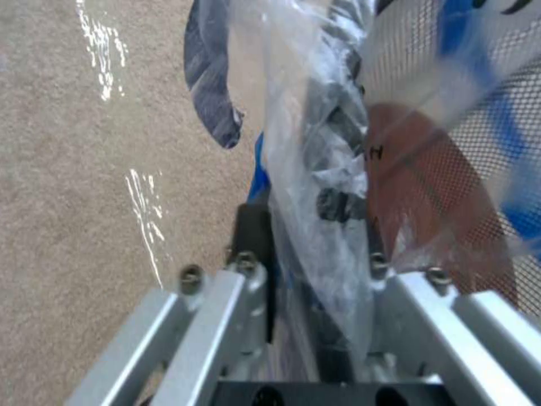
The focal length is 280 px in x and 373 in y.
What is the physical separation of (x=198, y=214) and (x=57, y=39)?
216 millimetres

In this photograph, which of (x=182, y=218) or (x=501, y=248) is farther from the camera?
(x=182, y=218)

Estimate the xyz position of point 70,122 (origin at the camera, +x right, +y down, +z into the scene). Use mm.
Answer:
(-213, -64, 289)

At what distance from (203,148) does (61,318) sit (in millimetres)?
186

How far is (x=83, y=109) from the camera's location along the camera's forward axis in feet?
0.968

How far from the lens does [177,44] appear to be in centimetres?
33.9

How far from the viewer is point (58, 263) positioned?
0.261 metres

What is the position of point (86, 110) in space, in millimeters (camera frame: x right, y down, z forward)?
(-199, -74, 296)

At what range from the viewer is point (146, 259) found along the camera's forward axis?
11.11 inches

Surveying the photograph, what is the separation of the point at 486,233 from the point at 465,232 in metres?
0.013

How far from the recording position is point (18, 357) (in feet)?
0.784

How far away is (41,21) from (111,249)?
213mm

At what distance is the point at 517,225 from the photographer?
19.4 centimetres

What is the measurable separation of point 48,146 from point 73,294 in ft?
0.386

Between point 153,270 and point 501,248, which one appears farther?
point 153,270

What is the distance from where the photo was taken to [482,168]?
20.4 centimetres

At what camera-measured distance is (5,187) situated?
10.37 inches

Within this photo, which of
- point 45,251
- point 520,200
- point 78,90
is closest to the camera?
point 520,200

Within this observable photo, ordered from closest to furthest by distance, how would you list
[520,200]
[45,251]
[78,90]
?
1. [520,200]
2. [45,251]
3. [78,90]

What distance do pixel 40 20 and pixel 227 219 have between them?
0.879ft

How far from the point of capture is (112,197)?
0.285 metres

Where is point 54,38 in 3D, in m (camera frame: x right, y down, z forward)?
(-0.241, -0.137, 0.304)

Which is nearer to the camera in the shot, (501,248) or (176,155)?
(501,248)
